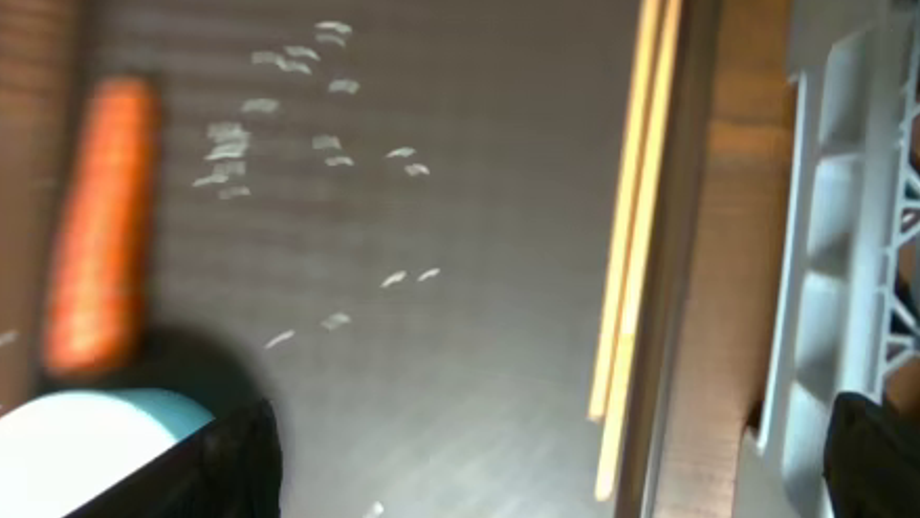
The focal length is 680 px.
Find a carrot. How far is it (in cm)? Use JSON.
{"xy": [99, 240], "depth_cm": 30.4}
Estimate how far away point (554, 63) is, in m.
0.30
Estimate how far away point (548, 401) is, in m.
0.30
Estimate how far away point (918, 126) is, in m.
0.29
